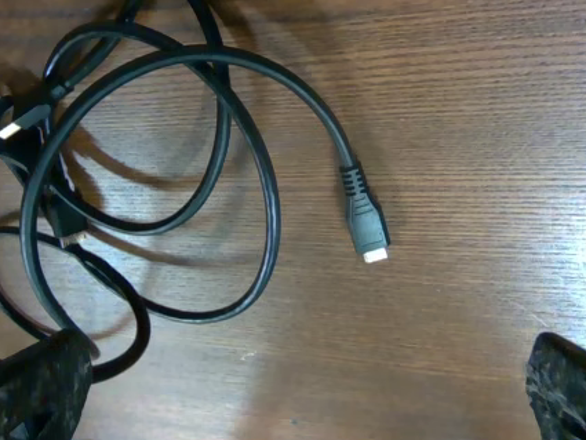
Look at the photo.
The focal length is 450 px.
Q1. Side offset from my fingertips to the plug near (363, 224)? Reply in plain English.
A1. Measured left/right from the fingertips, the plug near (363, 224) sits 2.2 cm right.

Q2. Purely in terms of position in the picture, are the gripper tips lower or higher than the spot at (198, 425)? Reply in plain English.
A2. In the picture, the gripper tips appear higher than the spot at (198, 425).

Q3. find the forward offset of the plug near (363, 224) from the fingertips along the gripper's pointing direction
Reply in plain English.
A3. The remaining forward travel before the fingers are even with the plug near (363, 224) is 8.9 cm.

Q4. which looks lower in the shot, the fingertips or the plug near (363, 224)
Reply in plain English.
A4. The fingertips are lower in the shot.

